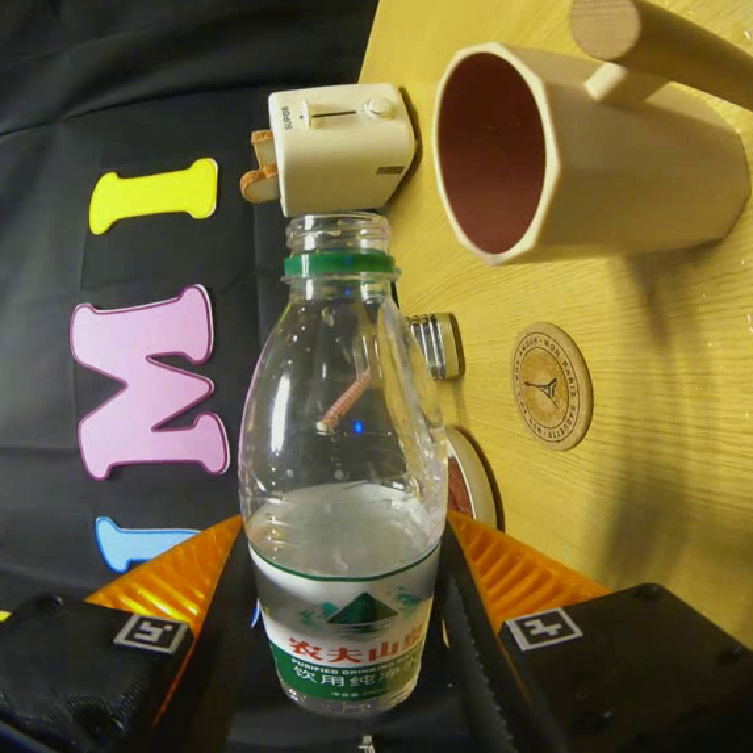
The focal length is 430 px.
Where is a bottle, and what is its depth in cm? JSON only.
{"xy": [342, 469], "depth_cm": 10.0}
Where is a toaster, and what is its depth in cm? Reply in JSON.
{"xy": [342, 147], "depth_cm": 41.0}
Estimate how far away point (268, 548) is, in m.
0.10
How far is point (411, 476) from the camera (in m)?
0.10
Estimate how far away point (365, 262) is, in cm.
10.8
